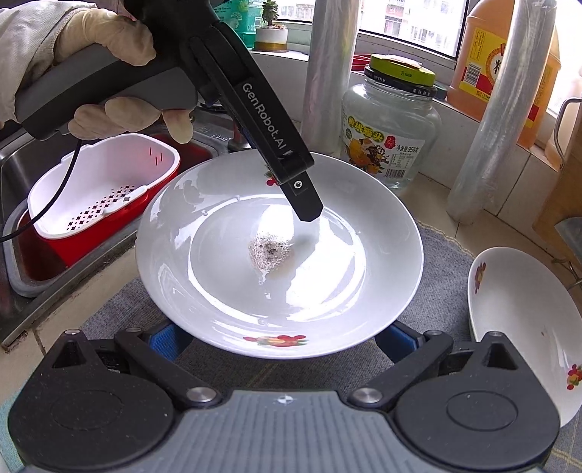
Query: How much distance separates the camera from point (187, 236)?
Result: 17 centimeters
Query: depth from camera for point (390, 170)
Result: 29 centimeters
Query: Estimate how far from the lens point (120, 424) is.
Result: 4 centimeters
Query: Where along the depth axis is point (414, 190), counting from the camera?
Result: 33 centimeters
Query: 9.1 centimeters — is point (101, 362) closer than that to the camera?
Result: yes
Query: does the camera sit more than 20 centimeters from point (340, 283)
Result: no
